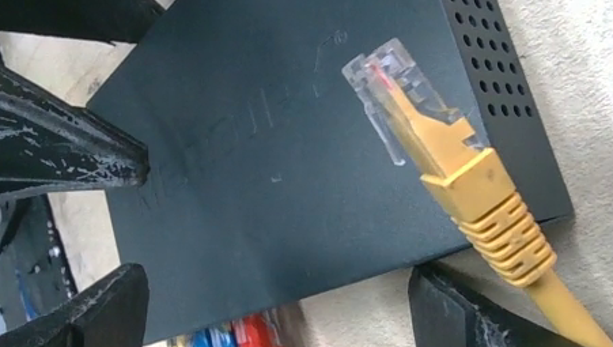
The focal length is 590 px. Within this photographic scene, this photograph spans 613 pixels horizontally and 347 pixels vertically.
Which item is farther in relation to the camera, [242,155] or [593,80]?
[242,155]

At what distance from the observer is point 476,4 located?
0.13 meters

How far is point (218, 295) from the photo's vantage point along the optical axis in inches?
6.94

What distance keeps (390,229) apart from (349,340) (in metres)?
0.06

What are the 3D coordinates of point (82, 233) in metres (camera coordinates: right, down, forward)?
(-0.120, 0.032, 0.309)

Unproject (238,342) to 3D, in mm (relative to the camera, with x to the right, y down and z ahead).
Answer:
(-22, 55, 189)

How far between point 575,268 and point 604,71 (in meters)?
0.04

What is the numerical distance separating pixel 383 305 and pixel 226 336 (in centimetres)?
5.8

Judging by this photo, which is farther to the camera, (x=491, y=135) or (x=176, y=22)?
(x=176, y=22)

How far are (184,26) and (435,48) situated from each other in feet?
0.30

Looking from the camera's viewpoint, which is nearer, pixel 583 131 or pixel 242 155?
pixel 583 131

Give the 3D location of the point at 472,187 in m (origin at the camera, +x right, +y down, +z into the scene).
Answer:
(0.025, 0.002, 0.090)

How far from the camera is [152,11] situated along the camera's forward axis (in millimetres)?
199

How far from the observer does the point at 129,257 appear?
8.50 inches

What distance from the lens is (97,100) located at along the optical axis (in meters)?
0.23

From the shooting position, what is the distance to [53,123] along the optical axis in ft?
0.49

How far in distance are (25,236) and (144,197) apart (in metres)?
0.20

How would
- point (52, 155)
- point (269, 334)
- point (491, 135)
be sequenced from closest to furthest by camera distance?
point (491, 135)
point (52, 155)
point (269, 334)

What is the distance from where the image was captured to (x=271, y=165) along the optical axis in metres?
0.16

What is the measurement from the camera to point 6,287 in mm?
386

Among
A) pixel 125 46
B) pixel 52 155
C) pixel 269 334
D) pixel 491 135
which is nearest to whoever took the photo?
pixel 491 135

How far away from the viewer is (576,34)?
124mm

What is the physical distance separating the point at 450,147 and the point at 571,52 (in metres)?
0.05
